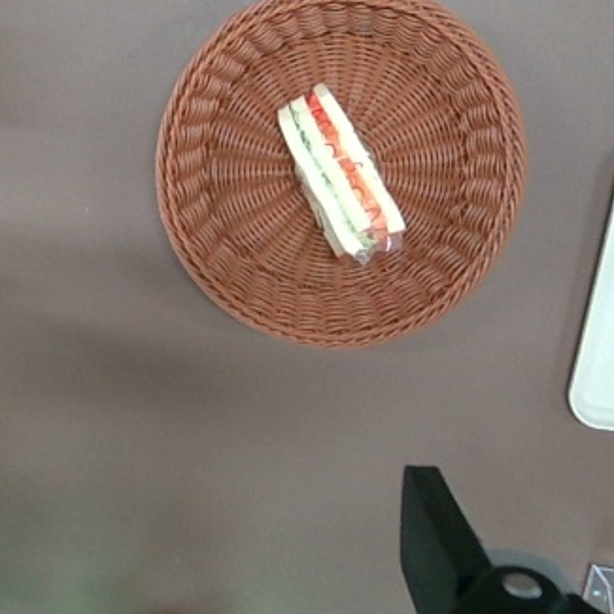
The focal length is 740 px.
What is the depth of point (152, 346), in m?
0.676
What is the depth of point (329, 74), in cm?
60.7
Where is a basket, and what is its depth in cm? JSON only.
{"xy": [420, 85], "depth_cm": 60.5}
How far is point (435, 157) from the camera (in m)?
0.617
